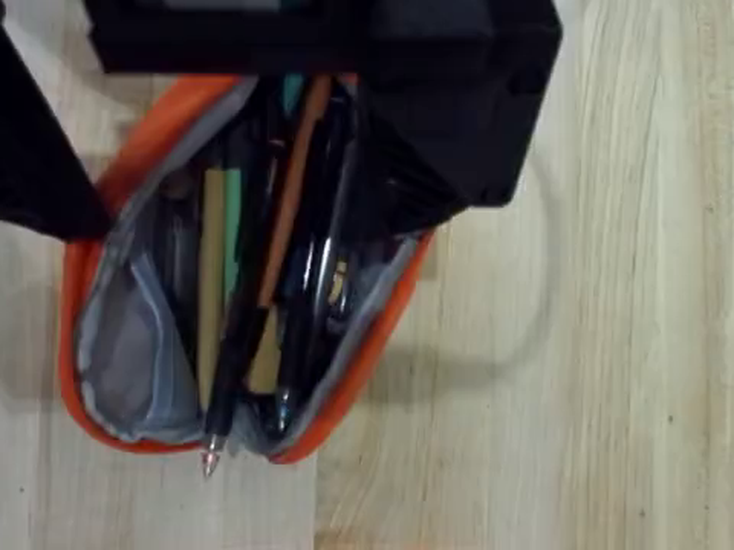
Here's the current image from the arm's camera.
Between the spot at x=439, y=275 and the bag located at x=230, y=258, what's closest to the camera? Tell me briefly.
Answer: It looks like the bag located at x=230, y=258 is nearer.
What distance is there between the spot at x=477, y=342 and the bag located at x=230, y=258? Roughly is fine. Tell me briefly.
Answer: They're about 14 centimeters apart.
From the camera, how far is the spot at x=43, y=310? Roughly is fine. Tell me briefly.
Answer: Estimated at 27 centimeters.
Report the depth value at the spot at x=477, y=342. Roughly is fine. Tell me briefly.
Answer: Depth: 30 centimeters.
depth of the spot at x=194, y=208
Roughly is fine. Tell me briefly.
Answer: That's 26 centimeters.
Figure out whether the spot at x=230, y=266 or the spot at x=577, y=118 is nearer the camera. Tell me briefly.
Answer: It's the spot at x=230, y=266.
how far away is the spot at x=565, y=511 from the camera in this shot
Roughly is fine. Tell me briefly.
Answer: The camera is 30 centimeters from the spot at x=565, y=511.
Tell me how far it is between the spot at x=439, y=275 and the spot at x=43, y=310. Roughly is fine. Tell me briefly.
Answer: It's about 20 centimeters.
